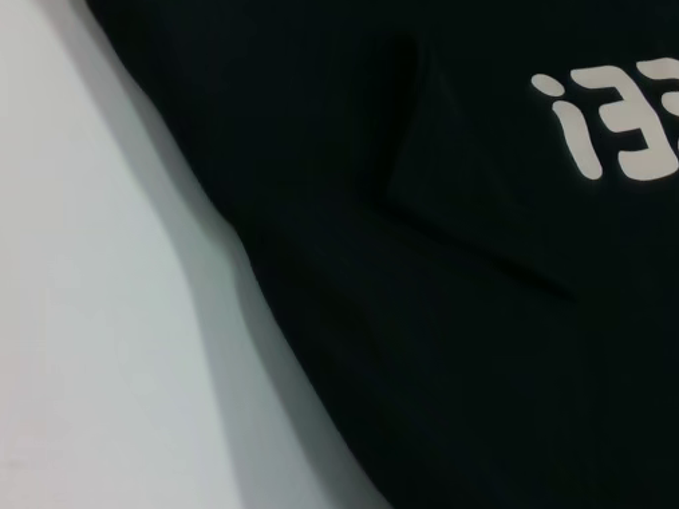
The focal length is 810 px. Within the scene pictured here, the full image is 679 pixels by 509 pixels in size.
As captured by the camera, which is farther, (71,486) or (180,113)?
(180,113)

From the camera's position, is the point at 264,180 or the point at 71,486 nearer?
the point at 71,486

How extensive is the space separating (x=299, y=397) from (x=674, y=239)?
6.34 inches

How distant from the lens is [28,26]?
23.7 centimetres

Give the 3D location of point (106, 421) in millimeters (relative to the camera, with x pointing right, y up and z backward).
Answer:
(-53, -38, -189)

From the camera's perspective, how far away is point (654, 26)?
36.3cm

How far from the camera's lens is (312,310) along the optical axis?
0.218 m

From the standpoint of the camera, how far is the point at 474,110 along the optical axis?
0.287 metres

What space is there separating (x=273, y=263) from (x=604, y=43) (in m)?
0.197

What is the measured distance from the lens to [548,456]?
0.224 meters

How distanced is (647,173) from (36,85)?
214 millimetres

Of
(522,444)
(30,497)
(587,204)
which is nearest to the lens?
(30,497)

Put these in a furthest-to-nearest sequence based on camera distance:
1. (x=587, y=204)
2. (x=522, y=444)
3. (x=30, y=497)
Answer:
(x=587, y=204)
(x=522, y=444)
(x=30, y=497)

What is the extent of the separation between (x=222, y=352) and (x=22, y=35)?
10.8 cm

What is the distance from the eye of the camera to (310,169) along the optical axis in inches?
9.49

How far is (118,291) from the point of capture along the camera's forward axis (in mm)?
206

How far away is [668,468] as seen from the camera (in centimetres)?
23.8

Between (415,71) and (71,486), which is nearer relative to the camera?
(71,486)

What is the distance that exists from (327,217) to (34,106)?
84mm

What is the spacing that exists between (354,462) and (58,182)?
0.105 m

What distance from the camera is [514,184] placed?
0.274m

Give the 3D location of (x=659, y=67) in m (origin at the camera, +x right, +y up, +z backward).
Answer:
(0.135, 0.079, -0.347)

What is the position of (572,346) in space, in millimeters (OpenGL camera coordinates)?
(71, -28, -249)
